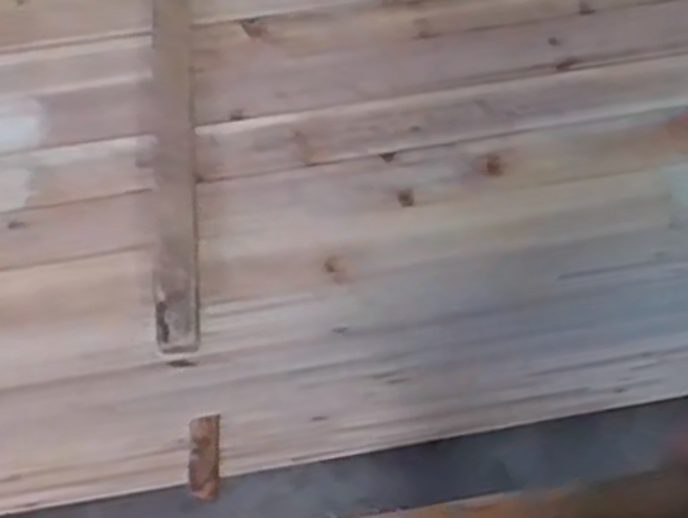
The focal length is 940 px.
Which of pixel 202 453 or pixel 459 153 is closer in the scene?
pixel 459 153

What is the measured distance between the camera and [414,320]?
0.705 meters

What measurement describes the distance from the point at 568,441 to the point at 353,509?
314 millimetres

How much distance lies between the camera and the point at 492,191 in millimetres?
602

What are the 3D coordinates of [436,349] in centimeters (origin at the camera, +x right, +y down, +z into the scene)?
(7.9, 7.7, 80.4)

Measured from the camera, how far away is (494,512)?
585 millimetres

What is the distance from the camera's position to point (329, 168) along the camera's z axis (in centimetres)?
62.1

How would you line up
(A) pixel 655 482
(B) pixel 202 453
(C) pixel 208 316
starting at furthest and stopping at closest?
1. (B) pixel 202 453
2. (C) pixel 208 316
3. (A) pixel 655 482

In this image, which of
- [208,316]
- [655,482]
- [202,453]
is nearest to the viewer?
[655,482]

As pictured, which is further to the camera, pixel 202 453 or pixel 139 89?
pixel 202 453

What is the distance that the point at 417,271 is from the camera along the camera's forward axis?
60.6 centimetres

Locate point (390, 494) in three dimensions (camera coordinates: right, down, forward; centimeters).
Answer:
(6.5, 32.9, 133.7)

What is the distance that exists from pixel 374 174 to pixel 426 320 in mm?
145

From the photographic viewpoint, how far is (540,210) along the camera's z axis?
59.5cm

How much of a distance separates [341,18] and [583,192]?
21.1 centimetres

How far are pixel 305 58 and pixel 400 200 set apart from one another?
4.95 inches

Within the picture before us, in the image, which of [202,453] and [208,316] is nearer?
[208,316]

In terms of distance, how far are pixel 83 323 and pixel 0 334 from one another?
0.184 ft

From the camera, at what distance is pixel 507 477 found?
129.9 centimetres

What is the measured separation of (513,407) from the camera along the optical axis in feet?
3.667

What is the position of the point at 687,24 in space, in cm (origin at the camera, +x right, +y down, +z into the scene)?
(23.7, -16.2, 63.2)

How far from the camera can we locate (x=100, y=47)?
0.661 meters

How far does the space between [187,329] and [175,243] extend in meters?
0.053
